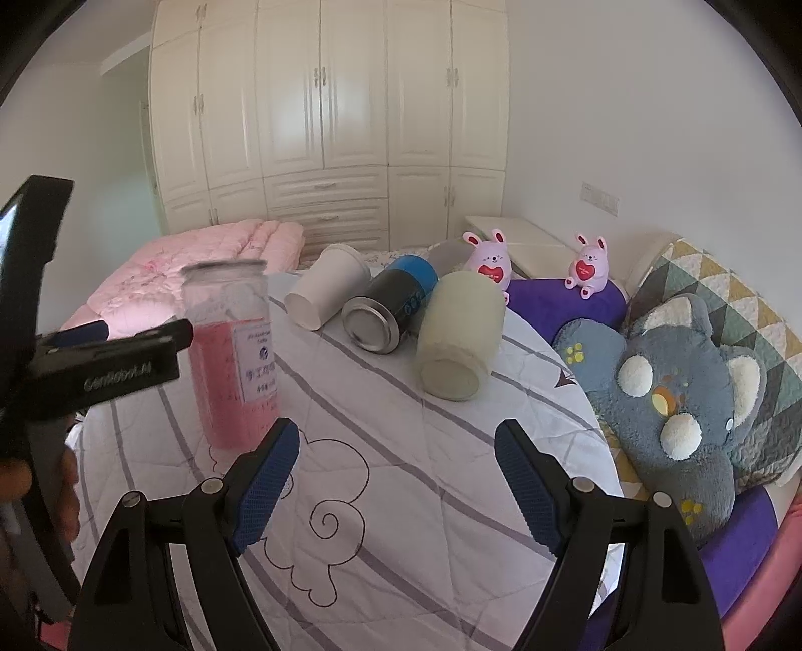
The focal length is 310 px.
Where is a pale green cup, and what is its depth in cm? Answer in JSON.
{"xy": [459, 336], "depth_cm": 23.3}
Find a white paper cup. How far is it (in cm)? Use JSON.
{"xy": [329, 286], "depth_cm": 32.9}
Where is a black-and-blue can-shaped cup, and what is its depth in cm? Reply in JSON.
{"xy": [394, 306], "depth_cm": 28.4}
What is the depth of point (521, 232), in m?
1.43
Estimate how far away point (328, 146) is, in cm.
156.3
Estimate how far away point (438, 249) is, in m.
1.34
